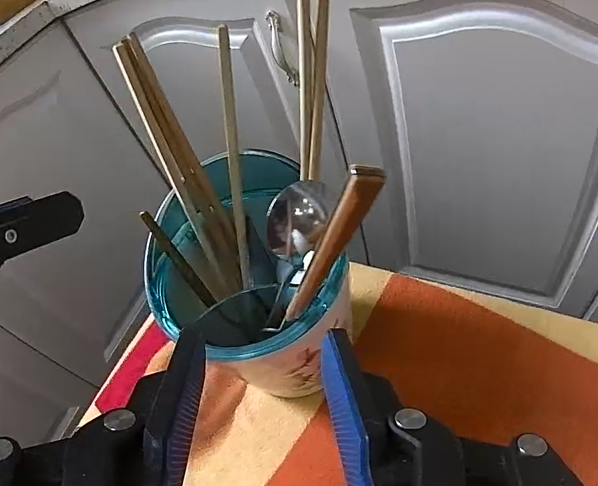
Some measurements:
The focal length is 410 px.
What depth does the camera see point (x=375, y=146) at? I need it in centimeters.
Roughly 55.0 centimeters.

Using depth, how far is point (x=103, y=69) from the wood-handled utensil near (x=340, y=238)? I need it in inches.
About 27.1 inches apart.

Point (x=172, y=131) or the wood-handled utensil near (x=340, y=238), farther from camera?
Point (x=172, y=131).

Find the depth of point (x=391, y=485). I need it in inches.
I'd say 2.5 inches.

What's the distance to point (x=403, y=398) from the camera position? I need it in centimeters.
Somewhere near 27.3 centimeters.

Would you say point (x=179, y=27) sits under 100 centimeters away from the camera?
yes

